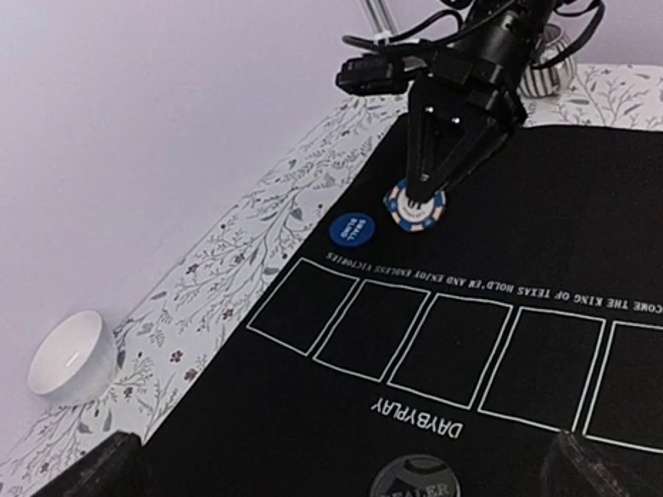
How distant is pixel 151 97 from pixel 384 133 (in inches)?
12.52

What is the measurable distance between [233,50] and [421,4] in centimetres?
34.8

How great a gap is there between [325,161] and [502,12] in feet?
1.350

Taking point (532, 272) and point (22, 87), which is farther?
point (22, 87)

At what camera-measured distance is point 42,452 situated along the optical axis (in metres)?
0.472

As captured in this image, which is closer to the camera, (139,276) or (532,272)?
(532,272)

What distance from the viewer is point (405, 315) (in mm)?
411

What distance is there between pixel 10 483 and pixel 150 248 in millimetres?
357

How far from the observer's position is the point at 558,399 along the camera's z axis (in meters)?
0.298

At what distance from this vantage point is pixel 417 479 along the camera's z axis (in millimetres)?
297

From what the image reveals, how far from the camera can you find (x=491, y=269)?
406 millimetres

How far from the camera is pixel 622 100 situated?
0.493 meters

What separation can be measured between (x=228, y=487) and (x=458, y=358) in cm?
20.7

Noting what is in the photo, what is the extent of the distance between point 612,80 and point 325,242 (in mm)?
424

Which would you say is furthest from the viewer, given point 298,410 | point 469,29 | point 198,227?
point 198,227

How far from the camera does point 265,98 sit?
0.690 meters

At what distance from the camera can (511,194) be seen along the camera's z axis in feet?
1.514

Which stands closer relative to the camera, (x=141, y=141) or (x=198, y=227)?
(x=141, y=141)

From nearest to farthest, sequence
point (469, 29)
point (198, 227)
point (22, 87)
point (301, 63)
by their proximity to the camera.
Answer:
point (469, 29) → point (22, 87) → point (198, 227) → point (301, 63)

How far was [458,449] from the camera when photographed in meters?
0.306

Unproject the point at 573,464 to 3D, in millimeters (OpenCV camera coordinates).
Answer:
(48, 44, 82)

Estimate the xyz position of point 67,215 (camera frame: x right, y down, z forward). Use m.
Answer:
(-0.313, -0.035, 0.518)

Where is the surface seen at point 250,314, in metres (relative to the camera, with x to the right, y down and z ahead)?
(-0.080, 0.065, 0.472)
